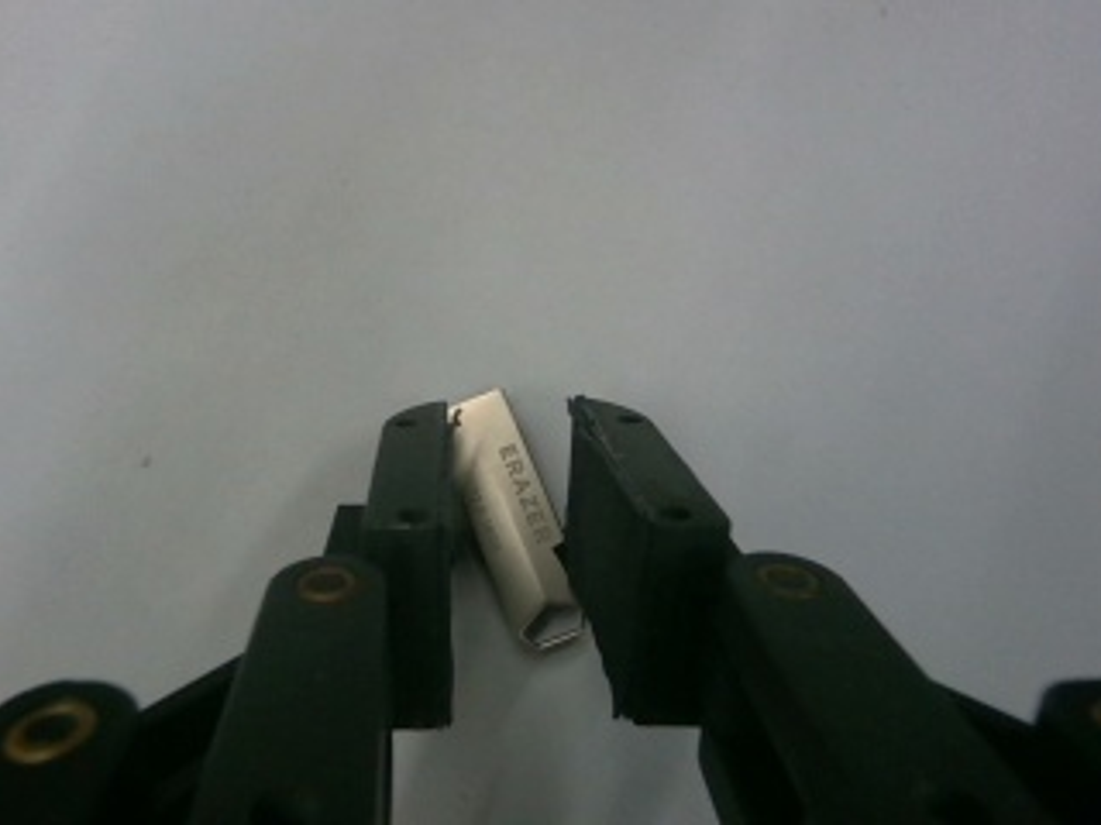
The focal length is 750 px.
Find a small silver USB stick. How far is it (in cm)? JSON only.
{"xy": [514, 517], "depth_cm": 9.4}
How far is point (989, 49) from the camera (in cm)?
12.6
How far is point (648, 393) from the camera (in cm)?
11.6
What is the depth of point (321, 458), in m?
0.117
